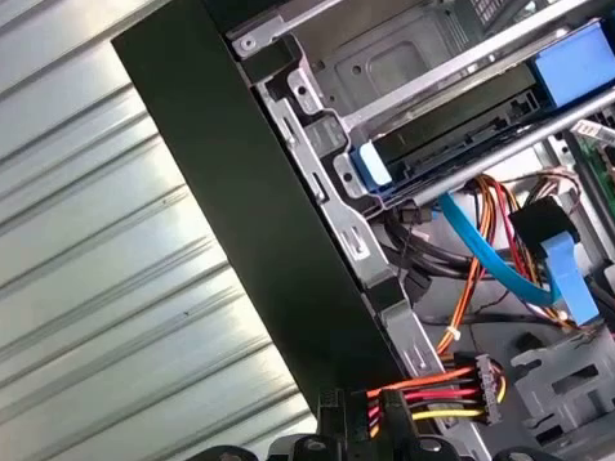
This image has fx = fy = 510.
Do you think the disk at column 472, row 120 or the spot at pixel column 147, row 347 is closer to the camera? the disk at column 472, row 120
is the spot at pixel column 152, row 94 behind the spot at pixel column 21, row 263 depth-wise no
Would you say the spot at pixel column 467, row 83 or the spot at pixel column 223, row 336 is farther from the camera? the spot at pixel column 223, row 336
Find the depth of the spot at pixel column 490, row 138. 19.1cm
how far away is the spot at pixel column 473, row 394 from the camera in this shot 18.1cm
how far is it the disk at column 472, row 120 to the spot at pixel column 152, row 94 11.8cm
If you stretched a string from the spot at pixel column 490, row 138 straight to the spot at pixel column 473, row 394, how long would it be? 9.5cm
